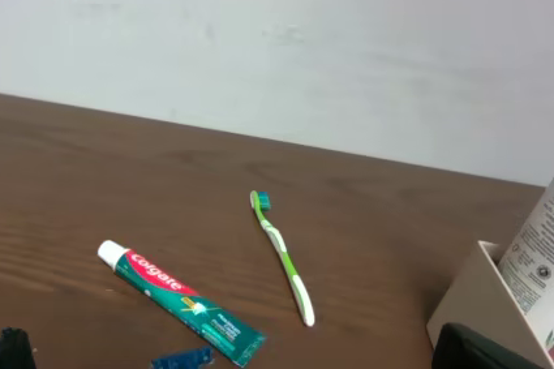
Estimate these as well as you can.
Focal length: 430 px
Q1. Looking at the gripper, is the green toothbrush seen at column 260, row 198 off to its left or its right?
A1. right

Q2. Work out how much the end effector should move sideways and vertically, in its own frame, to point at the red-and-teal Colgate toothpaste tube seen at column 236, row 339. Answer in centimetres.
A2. right 0.9 cm, down 14.4 cm

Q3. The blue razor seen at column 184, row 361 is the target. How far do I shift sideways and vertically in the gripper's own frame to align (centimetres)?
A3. left 2.6 cm, down 14.9 cm

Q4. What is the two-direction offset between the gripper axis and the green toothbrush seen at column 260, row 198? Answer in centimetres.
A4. right 3.8 cm, down 12.8 cm

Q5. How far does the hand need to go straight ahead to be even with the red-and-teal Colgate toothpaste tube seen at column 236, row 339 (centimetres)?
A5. 14.8 cm

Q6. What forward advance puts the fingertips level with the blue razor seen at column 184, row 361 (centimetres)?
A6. 13.3 cm

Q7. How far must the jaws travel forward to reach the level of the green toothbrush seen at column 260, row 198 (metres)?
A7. 0.336 m

